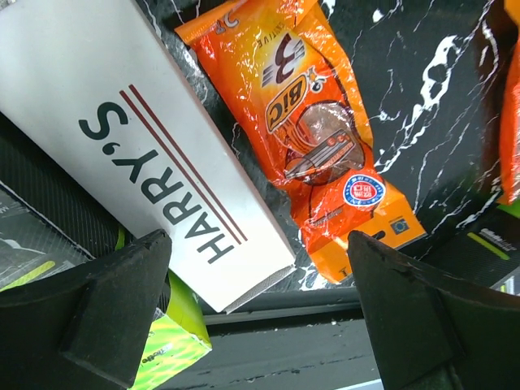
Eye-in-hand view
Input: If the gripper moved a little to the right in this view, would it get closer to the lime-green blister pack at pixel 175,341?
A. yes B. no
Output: B
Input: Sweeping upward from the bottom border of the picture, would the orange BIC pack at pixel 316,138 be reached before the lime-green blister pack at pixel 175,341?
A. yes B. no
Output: B
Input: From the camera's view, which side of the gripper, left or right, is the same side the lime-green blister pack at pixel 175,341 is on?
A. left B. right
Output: A
